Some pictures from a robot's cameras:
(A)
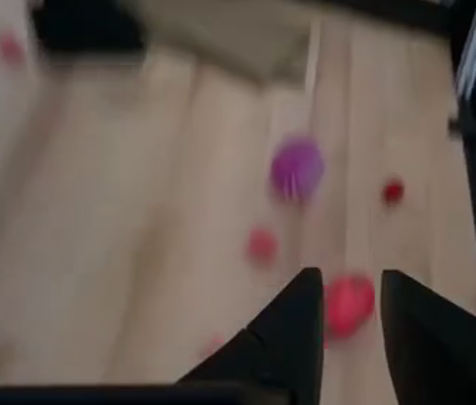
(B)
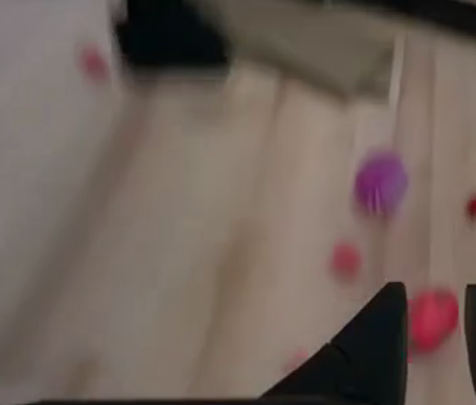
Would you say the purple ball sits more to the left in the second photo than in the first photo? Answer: no
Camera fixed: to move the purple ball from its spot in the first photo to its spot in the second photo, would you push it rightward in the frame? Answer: yes
